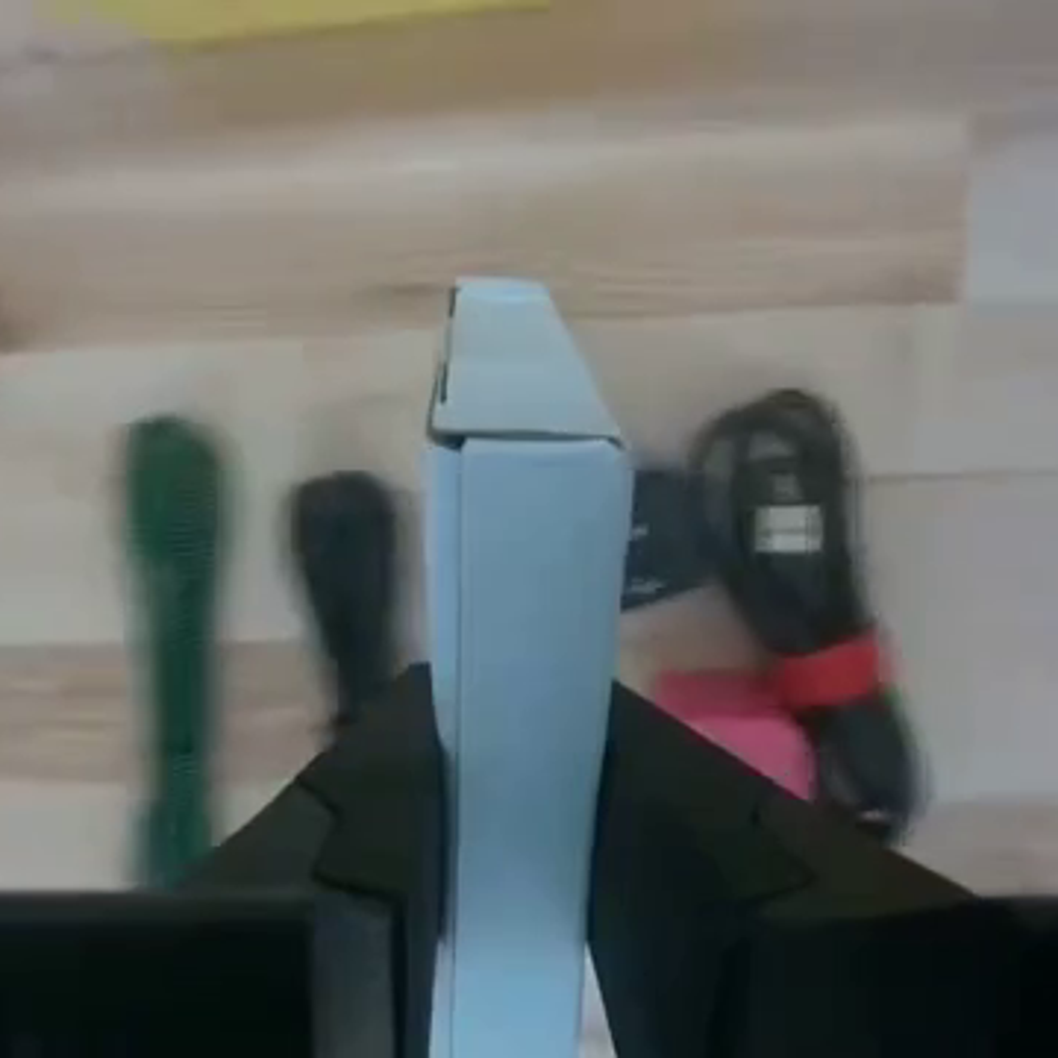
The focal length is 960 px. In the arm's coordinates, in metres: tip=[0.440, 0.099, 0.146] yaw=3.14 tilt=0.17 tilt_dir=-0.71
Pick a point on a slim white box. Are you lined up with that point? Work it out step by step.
Slim white box: at (512, 621)
Spot straight below the gripper: (506, 696)
Error right in the picture ≈ 0.001 m
Error up in the picture ≈ 0.019 m
Picture right, in the arm's axes = (cos(yaw), sin(yaw)) = (cos(3.14), sin(3.14)) = (-1.000, 0.002)
Picture up, in the arm's axes = (-sin(yaw), cos(yaw)) = (-0.002, -1.000)
Move = error right × picture right + error up × picture up = 0.001 × (-1.000, 0.002) + 0.019 × (-0.002, -1.000) = (-0.001, -0.019) m
Goal = tip + move = (0.440, 0.099) + (-0.001, -0.019) = (0.439, 0.080) m
Distance to move = √((-0.001)² + (-0.019)²) = 0.019 m
Lined up (within 0.02 m)? 0.019 < 0.02, so yes
